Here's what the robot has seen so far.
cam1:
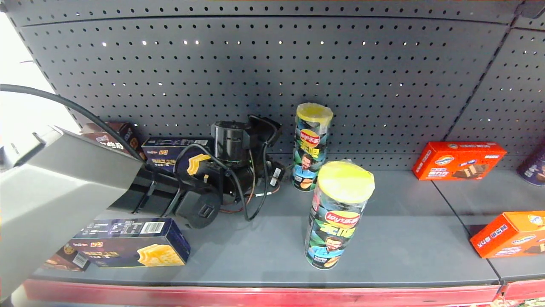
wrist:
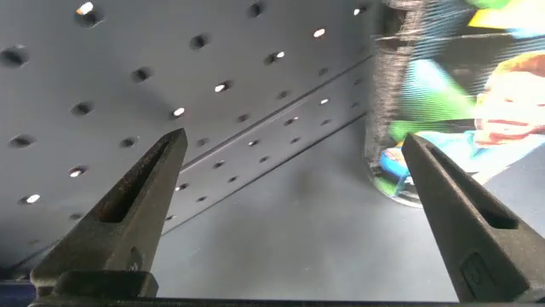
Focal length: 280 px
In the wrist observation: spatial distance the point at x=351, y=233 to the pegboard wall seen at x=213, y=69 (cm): 12.0
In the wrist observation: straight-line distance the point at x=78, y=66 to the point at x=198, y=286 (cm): 13.8
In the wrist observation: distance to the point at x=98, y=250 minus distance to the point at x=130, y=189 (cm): -2.0
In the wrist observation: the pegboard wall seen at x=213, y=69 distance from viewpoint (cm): 11.5
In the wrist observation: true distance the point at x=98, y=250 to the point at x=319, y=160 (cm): 14.8
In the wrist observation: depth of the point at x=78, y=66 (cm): 9.0
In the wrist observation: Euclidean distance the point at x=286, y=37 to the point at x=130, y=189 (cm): 8.7
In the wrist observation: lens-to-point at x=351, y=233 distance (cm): 16.6
